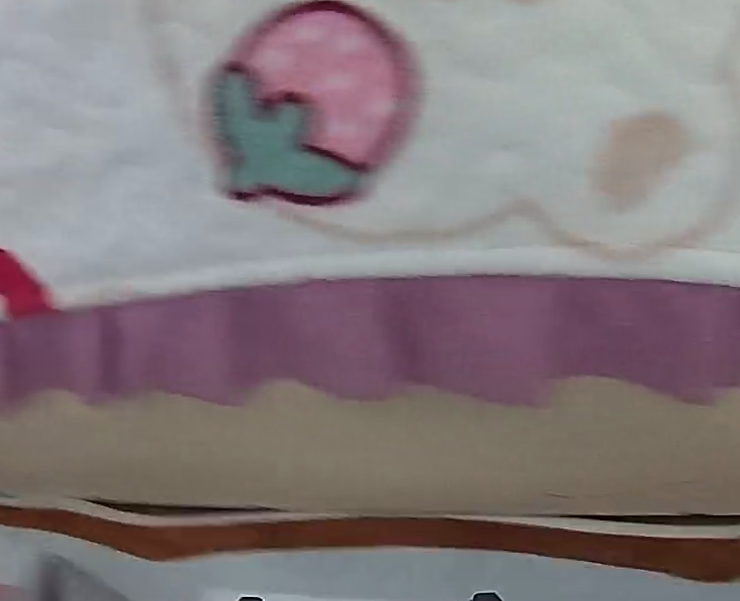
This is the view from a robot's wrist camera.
the point at <185, 120> range from camera:
23 centimetres
depth at the strawberry-print quilt at pixel <376, 50>:
21 centimetres
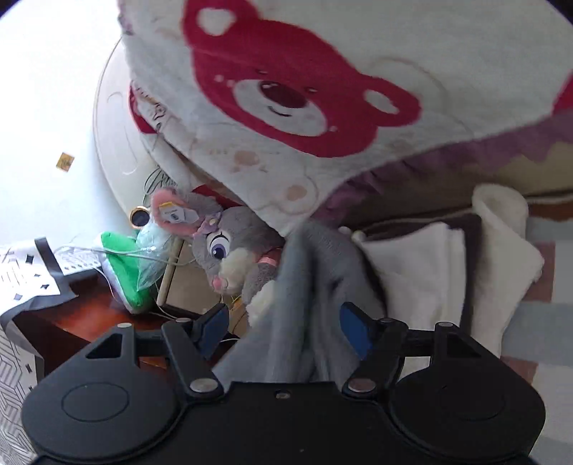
the point at <251, 278> range from camera:
52 centimetres
depth at the plush bunny at pixel <233, 250>:
55 centimetres
